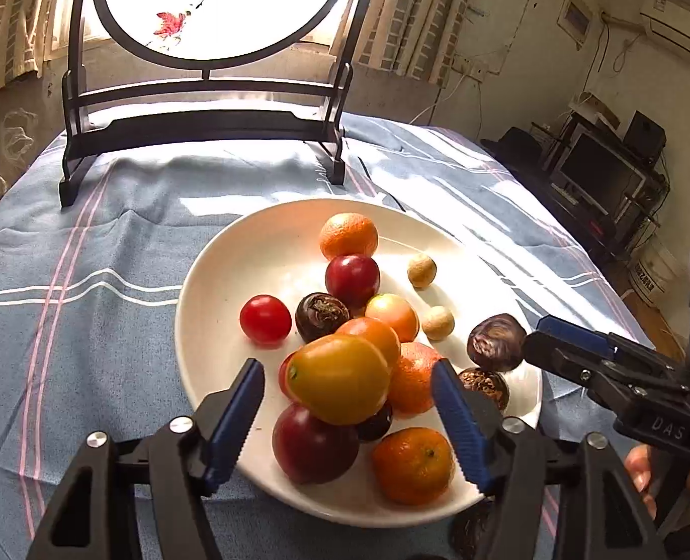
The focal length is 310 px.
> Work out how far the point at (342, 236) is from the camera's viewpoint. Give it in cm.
22.6 centimetres.
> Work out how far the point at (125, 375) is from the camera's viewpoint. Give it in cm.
14.0 centimetres.
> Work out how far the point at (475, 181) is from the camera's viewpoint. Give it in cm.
52.3 centimetres.
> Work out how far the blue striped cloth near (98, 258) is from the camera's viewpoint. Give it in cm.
18.7 centimetres.
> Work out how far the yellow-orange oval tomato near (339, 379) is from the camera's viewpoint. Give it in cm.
11.5 centimetres.
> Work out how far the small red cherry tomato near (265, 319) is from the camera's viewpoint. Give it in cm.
17.6 centimetres.
